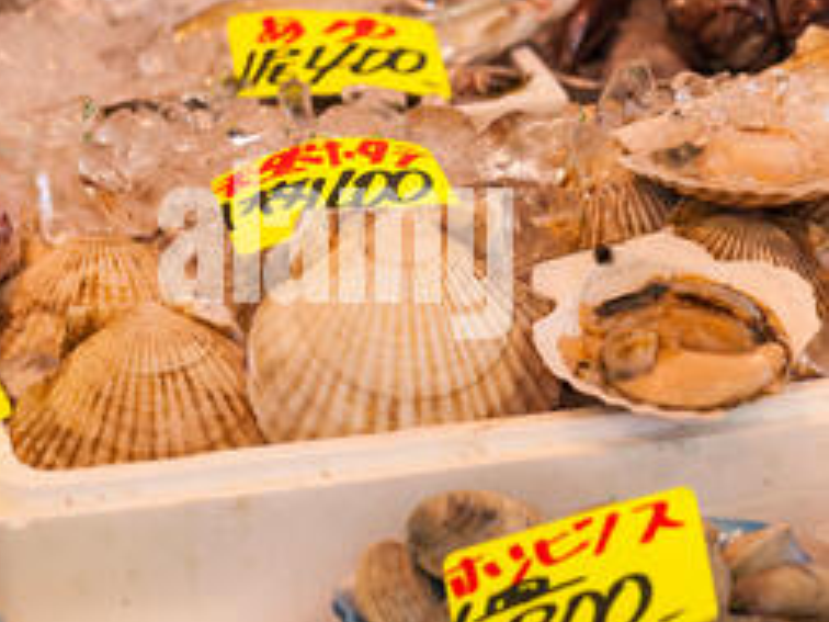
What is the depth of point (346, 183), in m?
1.544
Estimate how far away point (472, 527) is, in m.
1.400
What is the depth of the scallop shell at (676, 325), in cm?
149.7
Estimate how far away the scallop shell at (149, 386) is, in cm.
147.6
